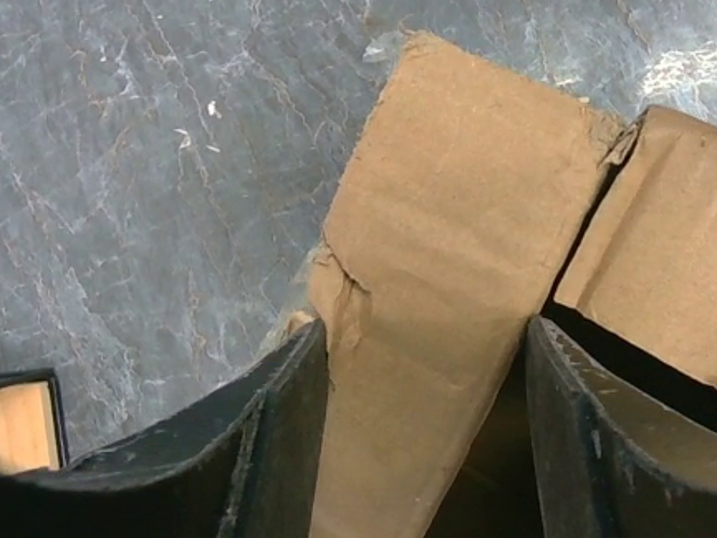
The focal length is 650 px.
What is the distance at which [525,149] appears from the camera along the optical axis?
0.459ft

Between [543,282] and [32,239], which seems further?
[32,239]

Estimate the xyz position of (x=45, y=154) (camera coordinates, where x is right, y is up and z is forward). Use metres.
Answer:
(-0.187, 0.069, 0.412)

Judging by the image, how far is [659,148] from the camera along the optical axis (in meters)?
0.134

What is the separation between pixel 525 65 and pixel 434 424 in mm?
257

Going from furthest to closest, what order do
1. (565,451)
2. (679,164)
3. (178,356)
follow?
(178,356)
(679,164)
(565,451)

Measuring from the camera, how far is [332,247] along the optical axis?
14.9 cm

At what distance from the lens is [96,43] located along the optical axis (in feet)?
1.318

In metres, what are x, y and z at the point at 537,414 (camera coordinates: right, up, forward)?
(0.035, -0.029, 0.125)

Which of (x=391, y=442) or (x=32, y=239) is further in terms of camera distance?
(x=32, y=239)

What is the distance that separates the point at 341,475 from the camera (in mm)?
152

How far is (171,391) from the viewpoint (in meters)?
0.399

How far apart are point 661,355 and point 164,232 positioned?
0.317m

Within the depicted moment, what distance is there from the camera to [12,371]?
0.422 metres

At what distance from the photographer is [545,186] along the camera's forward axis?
139mm

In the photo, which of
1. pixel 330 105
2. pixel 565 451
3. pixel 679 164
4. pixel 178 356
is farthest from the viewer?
pixel 178 356

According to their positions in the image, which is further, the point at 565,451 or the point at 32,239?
the point at 32,239

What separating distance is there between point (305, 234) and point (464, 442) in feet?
0.795

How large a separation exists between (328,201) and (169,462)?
0.301m

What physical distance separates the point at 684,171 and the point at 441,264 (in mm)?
57

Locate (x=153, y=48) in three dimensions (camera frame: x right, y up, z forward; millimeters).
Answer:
(-120, 130, 394)

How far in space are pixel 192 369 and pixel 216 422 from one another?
31.5 centimetres

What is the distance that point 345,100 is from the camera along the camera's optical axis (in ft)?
1.208
